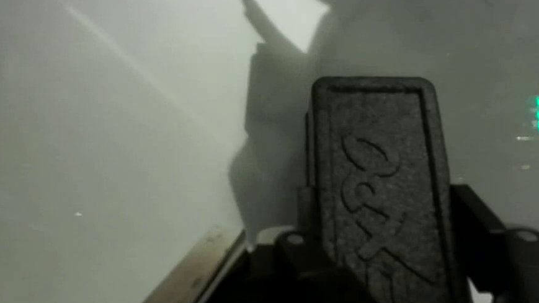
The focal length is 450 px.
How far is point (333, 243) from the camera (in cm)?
14.3
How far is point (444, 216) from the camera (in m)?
0.149
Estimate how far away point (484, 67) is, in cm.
22.3
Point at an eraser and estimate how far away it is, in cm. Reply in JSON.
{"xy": [380, 131], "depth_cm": 16.4}
